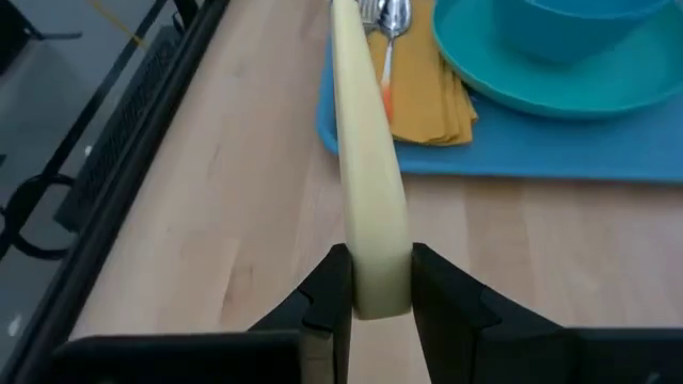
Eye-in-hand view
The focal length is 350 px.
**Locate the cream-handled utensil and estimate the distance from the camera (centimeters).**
[368, 160], 11.1 centimetres

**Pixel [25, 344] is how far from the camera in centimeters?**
24.8 centimetres.

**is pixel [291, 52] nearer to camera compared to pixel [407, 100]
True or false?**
False.

